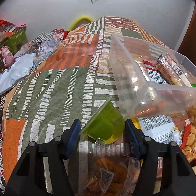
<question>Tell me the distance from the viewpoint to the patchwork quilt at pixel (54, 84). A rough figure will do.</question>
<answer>Depth: 16 cm.</answer>
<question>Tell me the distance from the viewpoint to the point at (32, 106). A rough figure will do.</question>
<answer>Depth: 12 cm.</answer>
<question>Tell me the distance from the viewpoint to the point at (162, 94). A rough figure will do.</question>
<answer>Depth: 8 cm.</answer>
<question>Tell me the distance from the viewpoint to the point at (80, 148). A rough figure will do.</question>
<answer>Depth: 10 cm.</answer>
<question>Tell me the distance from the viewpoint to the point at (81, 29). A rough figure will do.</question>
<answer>Depth: 41 cm.</answer>
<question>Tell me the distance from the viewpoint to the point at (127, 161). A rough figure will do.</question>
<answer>Depth: 9 cm.</answer>
